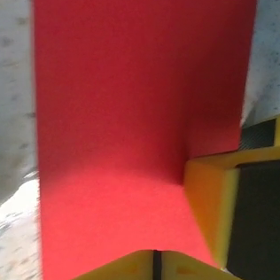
1. How far does point (97, 48) sit from point (68, 97)? (Unit: mm)
Approx. 18 millimetres
2. Seen from the camera, which is farther off, point (178, 54) or point (97, 48)?
Point (178, 54)
3. Range to point (106, 47)? (Unit: mm)
Approx. 113 millimetres
